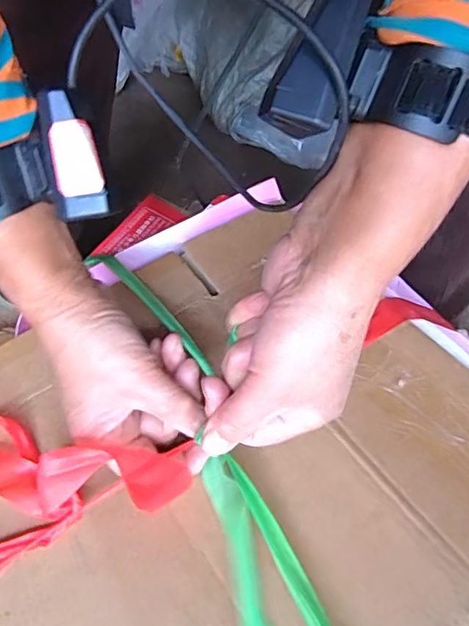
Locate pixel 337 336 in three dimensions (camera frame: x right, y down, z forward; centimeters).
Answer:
(4.6, 0.9, 24.2)

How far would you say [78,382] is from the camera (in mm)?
285

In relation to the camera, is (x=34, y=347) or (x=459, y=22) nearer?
(x=459, y=22)

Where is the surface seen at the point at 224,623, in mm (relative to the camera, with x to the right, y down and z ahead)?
(-7, 154, 273)

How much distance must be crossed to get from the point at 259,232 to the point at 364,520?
0.773 feet

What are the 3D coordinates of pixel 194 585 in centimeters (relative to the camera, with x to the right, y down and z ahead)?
(-2.3, 14.3, 28.5)

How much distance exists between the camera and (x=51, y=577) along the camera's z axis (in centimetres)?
29.3

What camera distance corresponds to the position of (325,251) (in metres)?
0.243

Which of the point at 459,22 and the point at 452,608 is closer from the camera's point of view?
the point at 459,22

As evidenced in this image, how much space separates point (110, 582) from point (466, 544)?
190mm

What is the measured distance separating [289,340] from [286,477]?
0.111m

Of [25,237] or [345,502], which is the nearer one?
[25,237]

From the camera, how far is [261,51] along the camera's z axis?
0.907m

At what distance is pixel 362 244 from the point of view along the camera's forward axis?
0.235 metres

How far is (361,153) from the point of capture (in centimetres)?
24.1

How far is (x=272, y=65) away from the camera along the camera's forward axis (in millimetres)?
911

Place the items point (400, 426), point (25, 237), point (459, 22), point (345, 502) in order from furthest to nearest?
point (400, 426)
point (345, 502)
point (25, 237)
point (459, 22)

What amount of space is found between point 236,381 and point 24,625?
0.575ft

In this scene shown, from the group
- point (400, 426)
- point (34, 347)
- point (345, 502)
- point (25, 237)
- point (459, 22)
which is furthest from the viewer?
point (34, 347)

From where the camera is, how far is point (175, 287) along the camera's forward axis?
0.405 meters

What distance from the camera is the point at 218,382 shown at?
27.8 centimetres

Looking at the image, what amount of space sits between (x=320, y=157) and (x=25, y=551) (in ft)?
2.618

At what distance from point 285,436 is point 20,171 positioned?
0.202 metres
